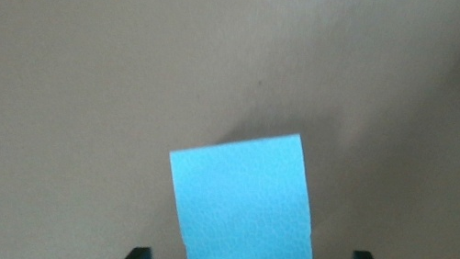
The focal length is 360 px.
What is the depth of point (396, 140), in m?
0.219
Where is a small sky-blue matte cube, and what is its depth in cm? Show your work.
Location: (241, 196)
Opposite edges: (179, 220), (307, 201)
Size in the image = √((307 - 179)² + (220 - 201)²) = 129 px
Physical size ≈ 6.0 cm
Depth = focal length · physical size / size in the image = 360 · 6.0 / 129 = 16.7 cm
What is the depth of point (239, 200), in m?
0.166
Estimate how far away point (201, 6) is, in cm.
22.1
